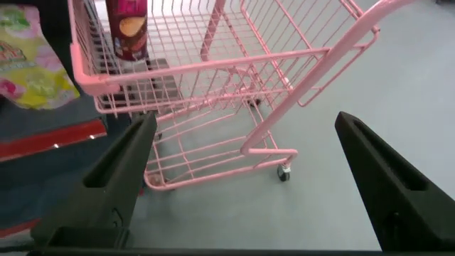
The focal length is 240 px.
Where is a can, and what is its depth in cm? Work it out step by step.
Position in the image: (126, 11)
Edge pixels: (110, 30), (146, 30)
Apparent span = 146 − 110 = 36 px
True span ≈ 6.3 cm
Depth = focal length × true span / apparent span = 240 × 6.3 / 36 = 42.0 cm
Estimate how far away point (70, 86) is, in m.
0.510
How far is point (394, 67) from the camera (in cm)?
147.0
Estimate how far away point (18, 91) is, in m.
0.466
